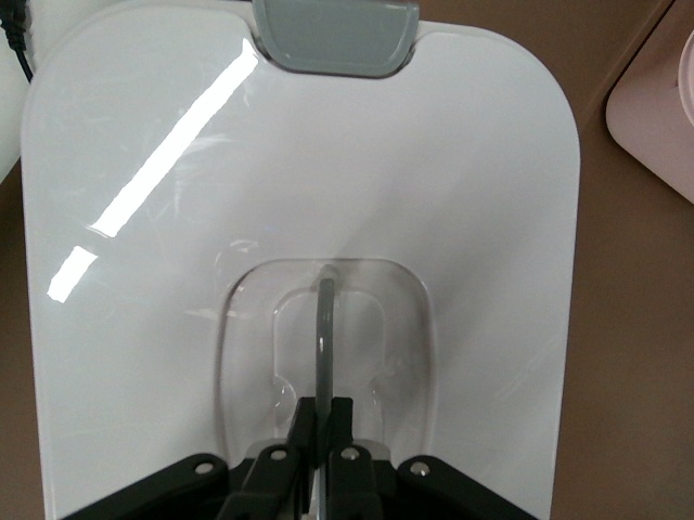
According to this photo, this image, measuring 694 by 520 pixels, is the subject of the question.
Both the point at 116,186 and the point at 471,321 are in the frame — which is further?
the point at 471,321

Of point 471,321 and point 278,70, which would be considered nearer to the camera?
point 278,70

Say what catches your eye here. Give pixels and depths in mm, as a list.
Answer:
- white lid (162,325): 173 mm

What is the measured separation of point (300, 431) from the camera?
13.4 cm

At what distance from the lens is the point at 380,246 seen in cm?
18.1

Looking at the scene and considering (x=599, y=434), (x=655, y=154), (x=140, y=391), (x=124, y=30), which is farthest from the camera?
(x=599, y=434)

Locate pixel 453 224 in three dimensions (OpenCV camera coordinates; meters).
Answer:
(0.044, -0.017, 0.180)

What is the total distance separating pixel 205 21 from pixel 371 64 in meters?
0.063

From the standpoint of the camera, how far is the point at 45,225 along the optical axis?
0.153 meters

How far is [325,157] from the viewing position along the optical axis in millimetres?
170

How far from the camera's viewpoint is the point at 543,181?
0.578ft

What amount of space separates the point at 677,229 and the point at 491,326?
429 mm

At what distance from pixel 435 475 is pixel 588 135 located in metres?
0.464

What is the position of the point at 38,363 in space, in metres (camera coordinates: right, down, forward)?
(-0.119, 0.038, 0.159)

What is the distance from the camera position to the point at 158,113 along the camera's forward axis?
15.7 cm

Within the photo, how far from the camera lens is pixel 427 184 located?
176 mm

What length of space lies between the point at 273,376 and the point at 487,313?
98 millimetres

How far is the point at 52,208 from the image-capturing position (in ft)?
0.500
